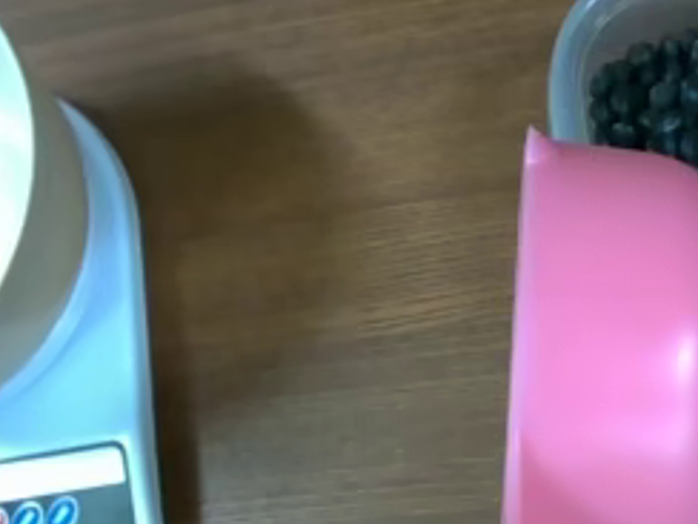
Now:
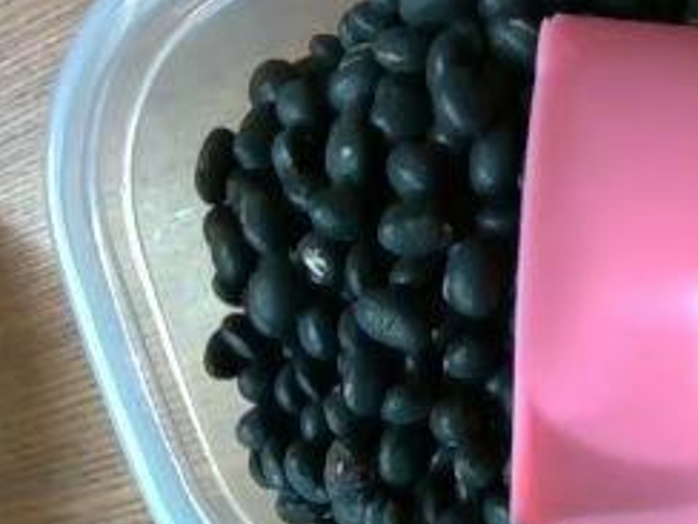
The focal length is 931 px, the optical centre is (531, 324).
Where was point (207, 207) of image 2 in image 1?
[599, 91]
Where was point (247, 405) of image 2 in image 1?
hidden
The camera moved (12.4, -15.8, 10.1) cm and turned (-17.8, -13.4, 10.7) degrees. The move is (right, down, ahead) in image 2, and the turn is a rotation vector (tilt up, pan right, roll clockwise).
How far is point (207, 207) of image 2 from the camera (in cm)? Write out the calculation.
Same point in image 1: (599, 91)
Lens distortion: small
Corrected for the turn = (599, 91) rotated by (17.8, 13.4, -10.7) degrees = (769, -307)
Disparity in x = 769 − 207 = 562 px
Pixels from centre = 769 − 531 = 238 px
Depth = (focal length × move right − pixels from centre × move ahead) ÷ disparity = (931 × 12.4 − 238 × 10.1) ÷ 562 = (11544.4 − 2403.8) ÷ 562 = 9140.6 ÷ 562 = 16.3 cm
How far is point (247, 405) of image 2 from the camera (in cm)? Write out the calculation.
Same point in image 1: hidden, so can't triangulate
Estimated depth ≈ 16.0 cm
